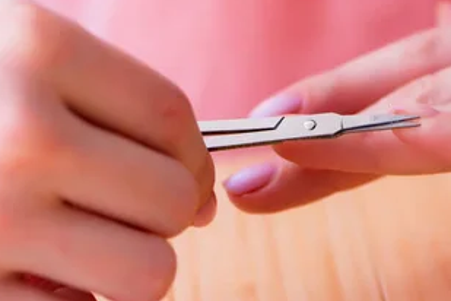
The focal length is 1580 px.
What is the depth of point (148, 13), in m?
0.458
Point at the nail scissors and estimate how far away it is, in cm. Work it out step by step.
Location: (295, 129)
Opposite edges: (205, 135), (418, 117)
Size in pixels = √((418 - 205)² + (135 - 117)²) = 214 px
Actual size ≈ 4.8 cm
Depth = focal length · actual size / size in pixels = 1580 · 4.8 / 214 = 35.4 cm
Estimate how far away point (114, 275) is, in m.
0.327
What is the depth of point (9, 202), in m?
0.316
